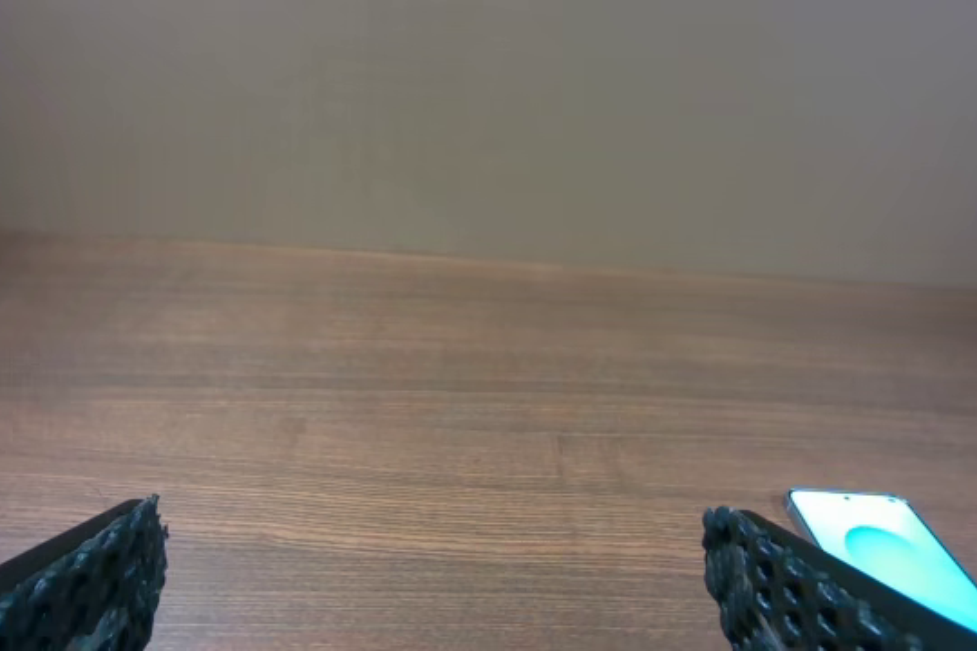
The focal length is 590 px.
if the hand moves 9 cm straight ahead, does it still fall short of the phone yes
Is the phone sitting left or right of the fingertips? right
